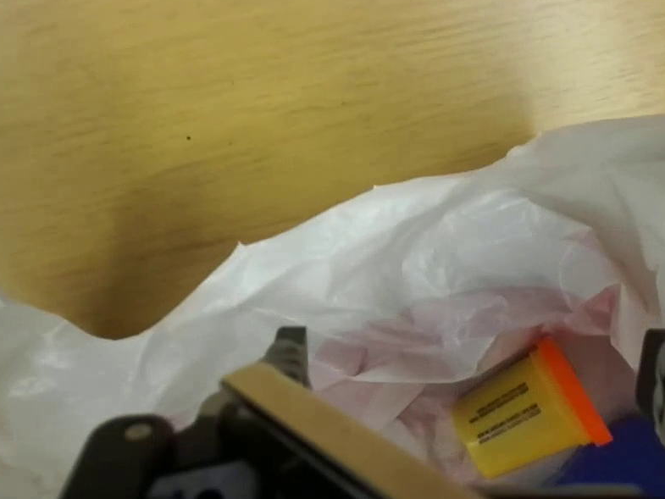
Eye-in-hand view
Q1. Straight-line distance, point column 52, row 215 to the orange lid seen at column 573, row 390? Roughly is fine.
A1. 9 in

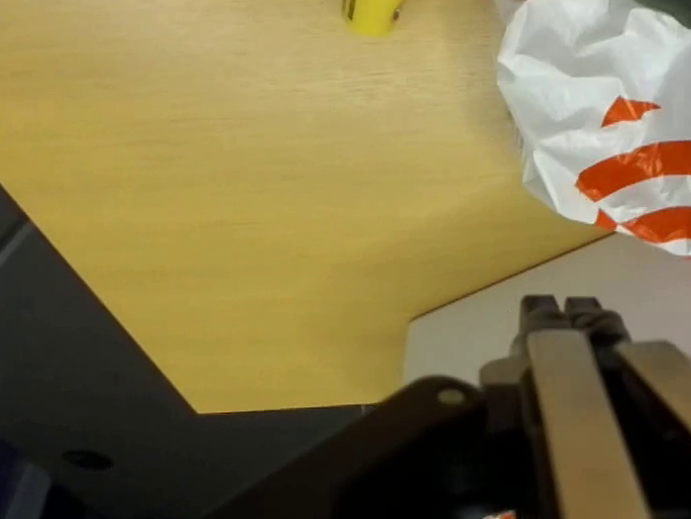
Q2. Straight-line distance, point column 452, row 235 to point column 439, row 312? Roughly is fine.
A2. 5 in

